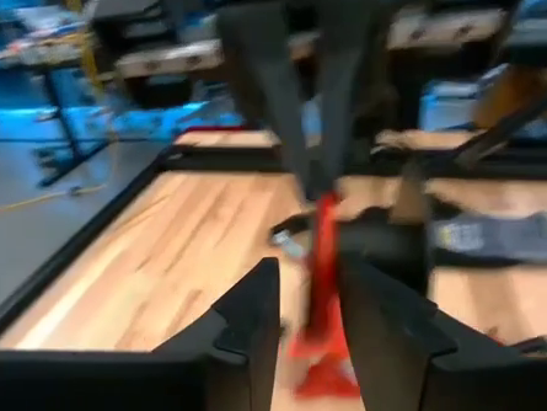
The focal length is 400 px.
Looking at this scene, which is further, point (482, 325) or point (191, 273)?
point (191, 273)

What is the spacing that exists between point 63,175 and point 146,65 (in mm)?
2979

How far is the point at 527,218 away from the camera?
478 millimetres

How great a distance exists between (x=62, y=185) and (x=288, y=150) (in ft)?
9.582

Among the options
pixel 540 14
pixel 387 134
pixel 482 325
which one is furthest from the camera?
pixel 540 14

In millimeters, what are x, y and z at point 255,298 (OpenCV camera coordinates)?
(-4, 18, 78)

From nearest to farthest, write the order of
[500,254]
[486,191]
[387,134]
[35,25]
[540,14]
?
[500,254] < [486,191] < [387,134] < [540,14] < [35,25]

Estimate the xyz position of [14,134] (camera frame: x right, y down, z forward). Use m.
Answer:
(-2.431, -0.662, 3.653)

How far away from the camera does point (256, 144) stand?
77.9 cm

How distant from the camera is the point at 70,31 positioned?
2130 mm

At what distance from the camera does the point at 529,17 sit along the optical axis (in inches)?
34.25

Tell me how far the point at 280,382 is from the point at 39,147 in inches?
142.84

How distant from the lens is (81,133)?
3.496 m

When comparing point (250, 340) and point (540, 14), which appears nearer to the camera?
point (250, 340)

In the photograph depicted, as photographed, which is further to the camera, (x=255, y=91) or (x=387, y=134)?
(x=387, y=134)

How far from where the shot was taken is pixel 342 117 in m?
0.146

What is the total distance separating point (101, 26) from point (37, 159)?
3.303 meters

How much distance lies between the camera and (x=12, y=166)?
9.992 ft

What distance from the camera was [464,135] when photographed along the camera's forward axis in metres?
0.714

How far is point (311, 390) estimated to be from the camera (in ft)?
1.115

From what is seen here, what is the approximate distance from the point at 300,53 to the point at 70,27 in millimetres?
2474

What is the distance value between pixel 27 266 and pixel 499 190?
2.089 meters

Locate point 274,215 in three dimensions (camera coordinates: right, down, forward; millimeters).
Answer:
(1, 15, 578)
